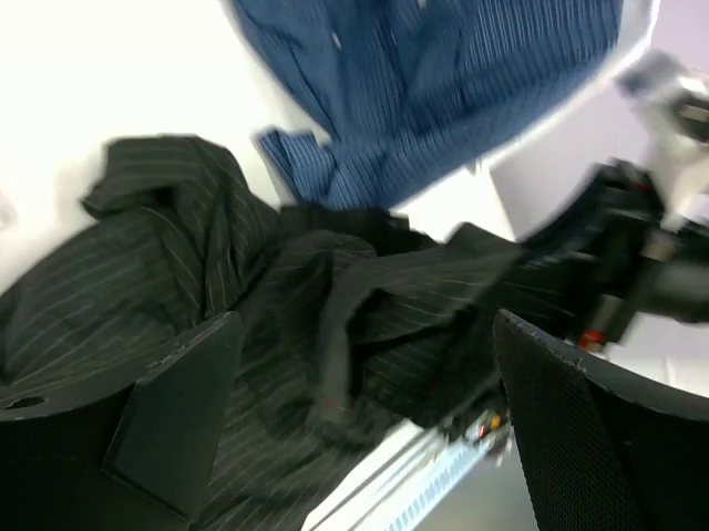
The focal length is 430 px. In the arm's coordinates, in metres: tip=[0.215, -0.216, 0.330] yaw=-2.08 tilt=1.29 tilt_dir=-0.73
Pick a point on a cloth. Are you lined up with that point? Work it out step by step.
Cloth: at (332, 321)
Where the gripper would land, going straight down: (154, 383)
Gap right in the picture ≈ 0.075 m
Gap up in the picture ≈ 0.034 m
Picture right, in the arm's axes = (cos(yaw), sin(yaw)) = (cos(-2.08), sin(-2.08)) = (-0.487, -0.873)
Picture up, in the arm's axes = (-sin(yaw), cos(yaw)) = (0.873, -0.487)
Move = gap right · picture right + gap up · picture up = 0.075 · (-0.487, -0.873) + 0.034 · (0.873, -0.487) = (-0.007, -0.082) m
Goal = tip + move = (0.215, -0.216) + (-0.007, -0.082) = (0.208, -0.298) m
Length of the move = √((-0.007)² + (-0.082)²) = 0.082 m
Lined up (within 0.02 m)? 0.082 ≥ 0.02, so no
